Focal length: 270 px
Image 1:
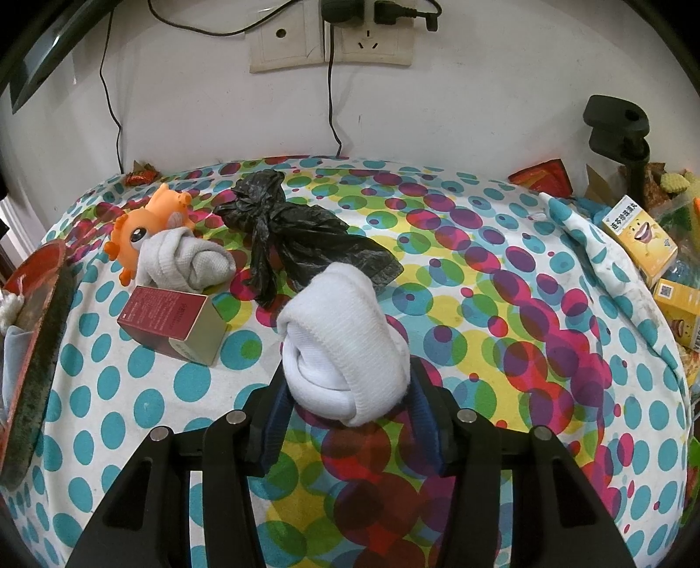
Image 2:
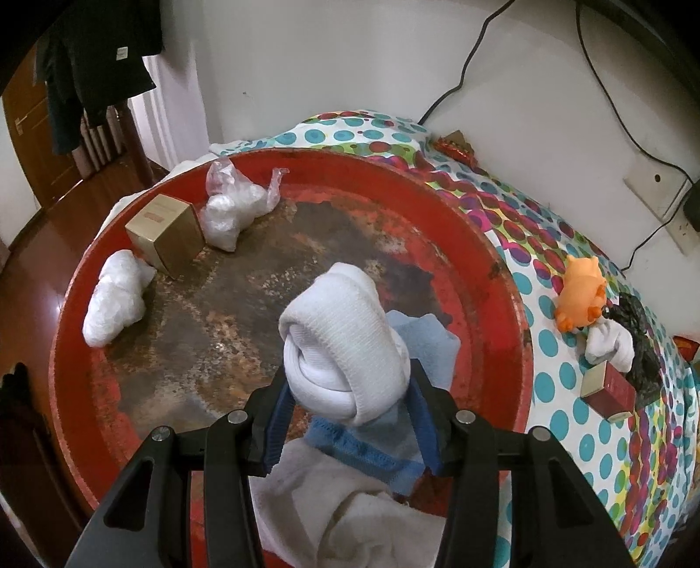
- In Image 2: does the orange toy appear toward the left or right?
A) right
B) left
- A) right
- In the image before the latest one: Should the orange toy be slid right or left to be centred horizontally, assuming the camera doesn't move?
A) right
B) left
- A) right
